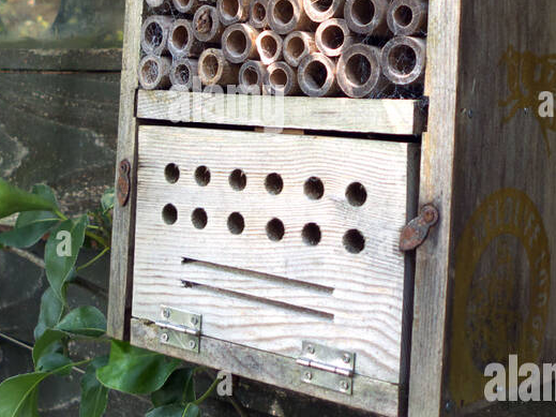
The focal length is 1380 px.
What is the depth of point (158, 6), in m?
0.776
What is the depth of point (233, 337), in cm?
71.4
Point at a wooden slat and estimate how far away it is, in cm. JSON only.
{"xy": [282, 110], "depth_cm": 70.0}
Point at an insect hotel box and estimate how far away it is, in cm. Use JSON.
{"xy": [377, 80], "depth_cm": 66.6}
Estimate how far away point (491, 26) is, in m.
0.649
